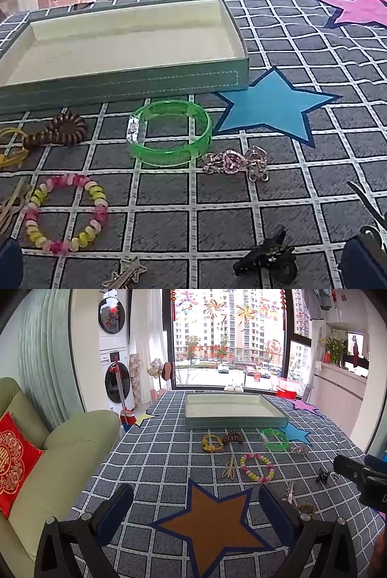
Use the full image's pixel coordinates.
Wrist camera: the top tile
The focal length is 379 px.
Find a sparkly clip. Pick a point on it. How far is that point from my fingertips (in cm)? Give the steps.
Where the fingertips would meet: at (183, 235), depth ≈ 12.9 cm
Sparkly clip: at (236, 163), depth ≈ 28.1 cm
Ahead = object depth - fingertip depth = 28.1 - 12.9 = 15.2 cm
Right of the fingertips ≈ 4.0 cm
Down from the fingertips ≈ -1.3 cm
Straight-line distance = √(ahead² + right² + down²) = √(15.2² + 4.0² + (-1.3)²) = 15.8 cm
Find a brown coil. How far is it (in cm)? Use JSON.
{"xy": [62, 127], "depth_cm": 33.5}
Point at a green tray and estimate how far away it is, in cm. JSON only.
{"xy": [117, 81], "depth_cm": 35.8}
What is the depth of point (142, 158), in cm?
29.8
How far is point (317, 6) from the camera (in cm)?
55.2
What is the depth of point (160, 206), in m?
0.261
